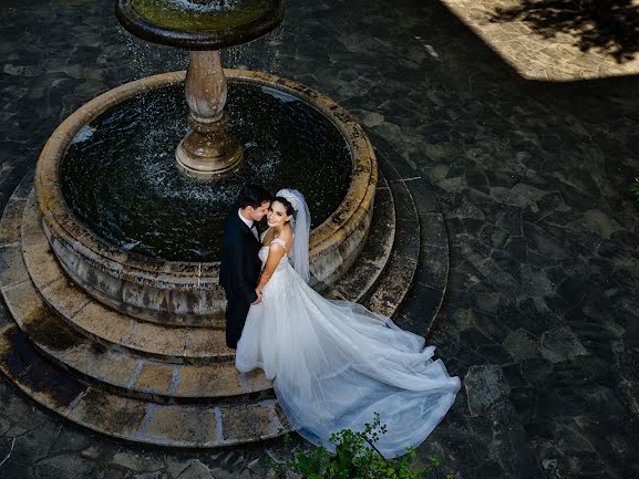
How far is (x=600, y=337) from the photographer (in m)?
6.65

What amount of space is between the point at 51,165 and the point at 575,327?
6.16 m

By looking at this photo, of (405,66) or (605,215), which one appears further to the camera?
(405,66)

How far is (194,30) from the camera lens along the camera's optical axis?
5.25 metres

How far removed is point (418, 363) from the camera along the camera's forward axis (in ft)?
19.1

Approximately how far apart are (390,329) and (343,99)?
15.4 ft

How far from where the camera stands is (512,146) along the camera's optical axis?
8.92 m

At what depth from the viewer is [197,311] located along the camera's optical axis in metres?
5.72

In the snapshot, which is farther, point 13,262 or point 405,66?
point 405,66

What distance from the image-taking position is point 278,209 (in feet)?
15.6

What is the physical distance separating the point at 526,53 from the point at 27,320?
956 centimetres

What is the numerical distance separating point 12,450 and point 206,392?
1786mm

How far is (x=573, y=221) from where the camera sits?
7901 mm

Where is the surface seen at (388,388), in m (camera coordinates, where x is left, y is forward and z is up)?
(-0.63, 5.61, -1.38)

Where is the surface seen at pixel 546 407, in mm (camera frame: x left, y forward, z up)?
(-2190, 5994, -1625)

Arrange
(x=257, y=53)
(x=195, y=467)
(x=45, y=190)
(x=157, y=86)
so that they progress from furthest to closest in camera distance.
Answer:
(x=257, y=53), (x=157, y=86), (x=45, y=190), (x=195, y=467)

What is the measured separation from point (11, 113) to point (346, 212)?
5.71 m

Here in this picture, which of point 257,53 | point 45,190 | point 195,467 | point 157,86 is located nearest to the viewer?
point 195,467

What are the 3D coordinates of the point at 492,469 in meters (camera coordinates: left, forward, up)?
(-1.53, 5.49, -2.04)

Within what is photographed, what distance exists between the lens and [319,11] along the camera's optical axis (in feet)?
38.1

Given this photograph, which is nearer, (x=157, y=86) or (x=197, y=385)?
(x=197, y=385)

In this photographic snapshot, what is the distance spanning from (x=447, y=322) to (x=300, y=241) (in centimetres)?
229

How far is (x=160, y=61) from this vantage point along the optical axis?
32.6 ft
